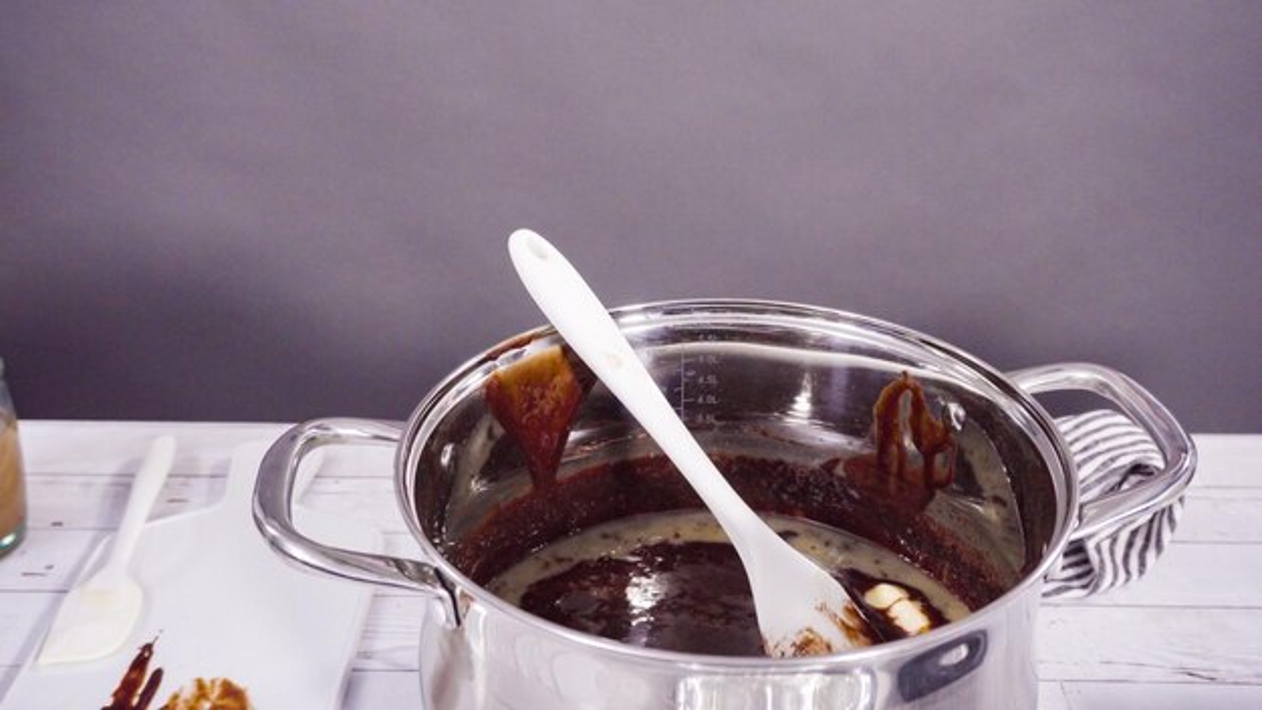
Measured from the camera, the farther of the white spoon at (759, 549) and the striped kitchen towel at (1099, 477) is the striped kitchen towel.
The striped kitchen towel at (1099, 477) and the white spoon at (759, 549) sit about 19.6 cm from each other.
